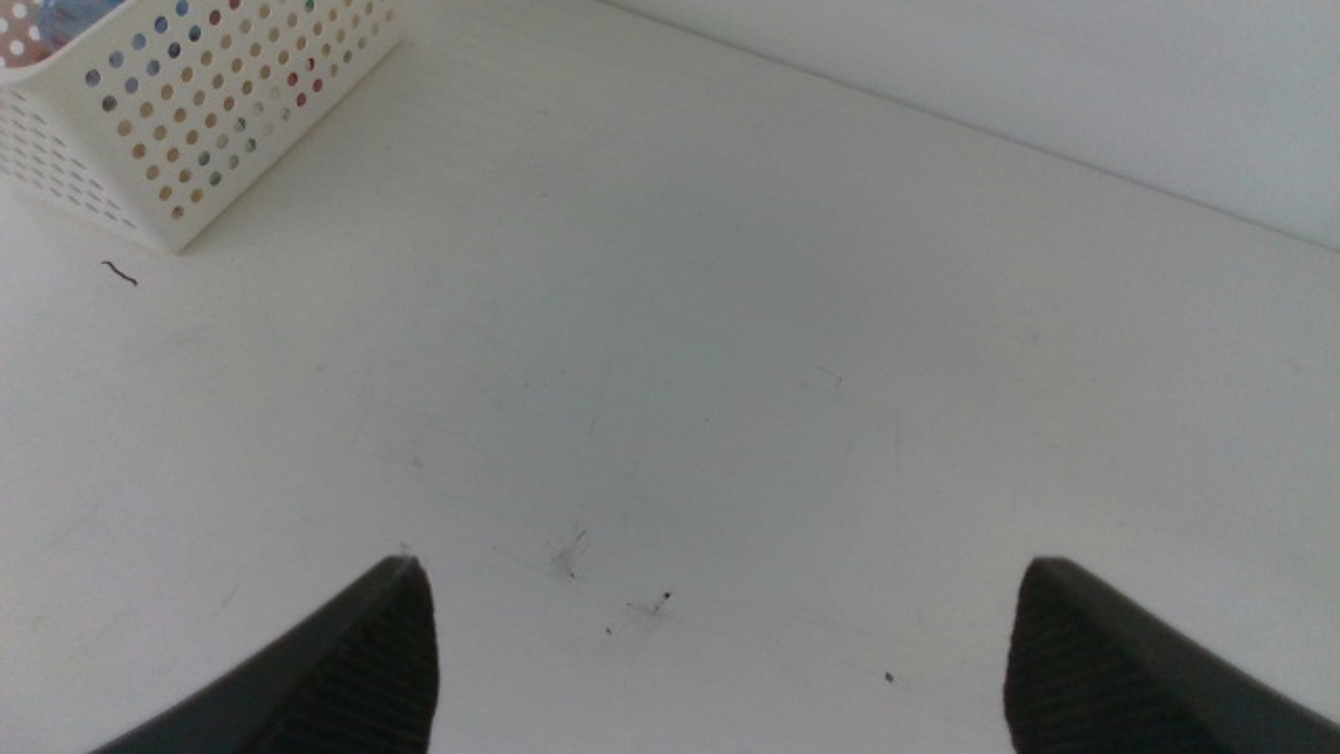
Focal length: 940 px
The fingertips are 11.4 inches off the work surface.
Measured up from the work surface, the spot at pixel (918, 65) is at 1.6 inches.
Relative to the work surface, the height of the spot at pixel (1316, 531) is 0.0 inches.
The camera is 15.9 inches above the work surface.
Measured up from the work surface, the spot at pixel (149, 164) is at 2.6 inches.
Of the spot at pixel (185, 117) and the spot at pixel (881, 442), the spot at pixel (185, 117) is higher.
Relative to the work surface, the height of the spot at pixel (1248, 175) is 1.4 inches.
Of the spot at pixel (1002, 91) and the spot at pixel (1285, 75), the spot at pixel (1285, 75) is higher.
